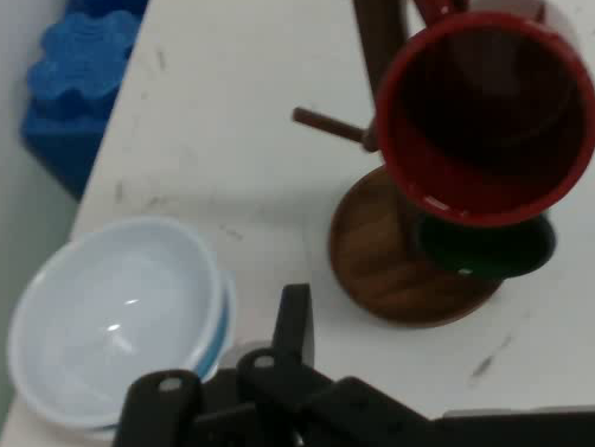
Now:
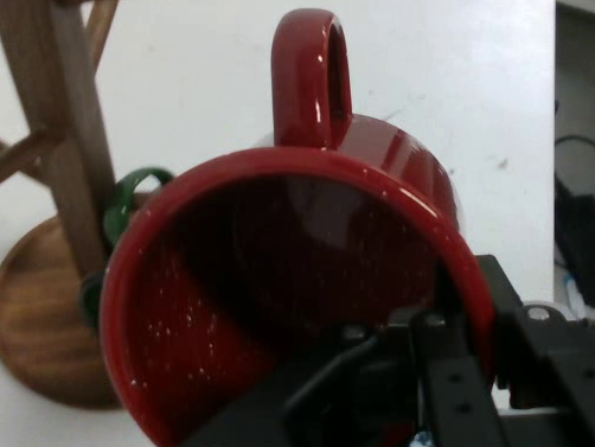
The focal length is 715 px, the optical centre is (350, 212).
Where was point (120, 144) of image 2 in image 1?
hidden
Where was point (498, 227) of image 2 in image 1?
out of view
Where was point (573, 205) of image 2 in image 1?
out of view
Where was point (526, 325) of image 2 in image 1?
on the gripper
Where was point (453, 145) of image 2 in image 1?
out of view
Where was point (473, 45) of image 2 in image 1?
out of view
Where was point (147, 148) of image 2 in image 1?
hidden
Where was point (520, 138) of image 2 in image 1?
out of view
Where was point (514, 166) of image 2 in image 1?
out of view
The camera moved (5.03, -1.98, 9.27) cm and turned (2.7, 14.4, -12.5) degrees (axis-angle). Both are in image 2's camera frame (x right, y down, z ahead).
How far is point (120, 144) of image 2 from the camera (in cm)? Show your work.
Same point in image 1: hidden, so can't triangulate
Depth ≈ 51.1 cm
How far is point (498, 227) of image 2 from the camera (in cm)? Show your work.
Same point in image 1: out of view, so can't triangulate
Depth ≈ 53.7 cm
